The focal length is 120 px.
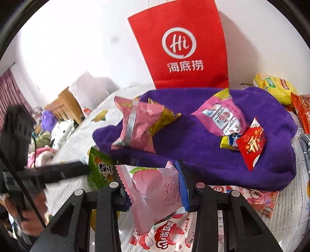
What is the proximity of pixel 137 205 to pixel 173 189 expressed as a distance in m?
0.035

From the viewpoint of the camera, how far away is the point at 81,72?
0.571 m

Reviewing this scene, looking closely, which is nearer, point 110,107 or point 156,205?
point 156,205

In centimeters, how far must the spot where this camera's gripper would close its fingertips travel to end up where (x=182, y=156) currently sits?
7.1

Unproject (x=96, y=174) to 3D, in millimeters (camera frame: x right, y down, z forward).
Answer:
(-91, 63, 153)

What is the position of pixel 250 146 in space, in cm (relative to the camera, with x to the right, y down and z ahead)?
(13.0, 2.0, 12.9)

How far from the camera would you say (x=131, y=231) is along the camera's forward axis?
0.397 feet

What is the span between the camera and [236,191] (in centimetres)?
6.4

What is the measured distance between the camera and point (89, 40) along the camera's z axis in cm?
38.6

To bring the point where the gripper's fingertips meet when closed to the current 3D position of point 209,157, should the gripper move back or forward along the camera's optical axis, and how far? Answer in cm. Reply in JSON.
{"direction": "forward", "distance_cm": 4.1}

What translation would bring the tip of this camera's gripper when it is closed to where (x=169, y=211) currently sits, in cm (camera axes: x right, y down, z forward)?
(0.9, 3.4, -4.1)

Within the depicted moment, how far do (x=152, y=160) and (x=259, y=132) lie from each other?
0.555 feet

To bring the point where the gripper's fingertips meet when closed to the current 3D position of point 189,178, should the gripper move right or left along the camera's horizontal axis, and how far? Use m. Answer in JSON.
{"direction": "right", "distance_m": 0.023}

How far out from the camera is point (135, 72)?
473 mm

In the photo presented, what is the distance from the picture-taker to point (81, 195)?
0.060m

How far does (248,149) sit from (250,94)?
0.521 ft

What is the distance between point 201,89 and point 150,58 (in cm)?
16.7

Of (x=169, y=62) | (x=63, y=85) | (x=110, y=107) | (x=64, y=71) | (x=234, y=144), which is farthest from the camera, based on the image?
(x=63, y=85)

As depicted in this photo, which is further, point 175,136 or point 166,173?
point 175,136

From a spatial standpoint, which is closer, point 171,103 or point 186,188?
point 186,188

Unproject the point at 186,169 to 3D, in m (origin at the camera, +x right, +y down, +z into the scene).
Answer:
(0.025, 0.032, 0.098)

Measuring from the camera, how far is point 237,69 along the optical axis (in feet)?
0.957

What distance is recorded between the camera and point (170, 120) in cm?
24.2

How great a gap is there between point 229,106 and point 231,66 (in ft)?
0.917

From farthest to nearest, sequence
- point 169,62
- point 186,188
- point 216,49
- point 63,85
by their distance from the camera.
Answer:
point 63,85, point 169,62, point 216,49, point 186,188

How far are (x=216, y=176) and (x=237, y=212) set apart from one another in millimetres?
77

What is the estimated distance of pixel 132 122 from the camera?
168mm
